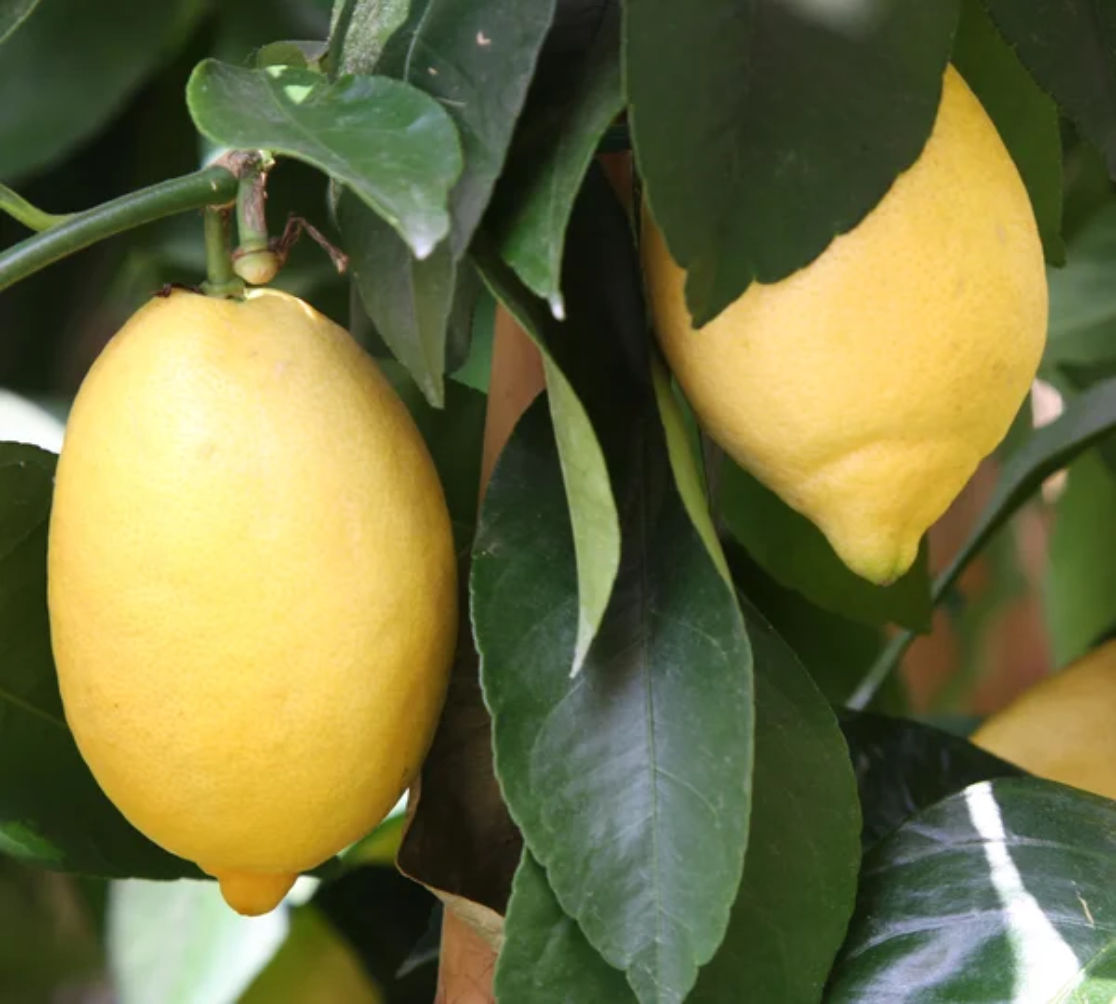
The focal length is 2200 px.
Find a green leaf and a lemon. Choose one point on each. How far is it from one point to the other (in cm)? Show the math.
Green leaf: at (571, 454), depth: about 32.2 cm
Lemon: at (250, 586), depth: about 33.6 cm
Gap across the image: about 5.3 cm
Depth gap = 33.6 - 32.2 = 1.4 cm
Straight-line distance = sqrt(gap across the image^2 + depth gap^2) = sqrt(5.3^2 + 1.4^2) = 5.5 cm
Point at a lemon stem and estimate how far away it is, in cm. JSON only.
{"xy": [218, 255], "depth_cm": 36.2}
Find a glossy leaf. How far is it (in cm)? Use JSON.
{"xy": [616, 720], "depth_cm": 34.4}
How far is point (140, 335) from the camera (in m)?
0.353
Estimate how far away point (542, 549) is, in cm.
35.3
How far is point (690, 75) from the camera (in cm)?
30.9
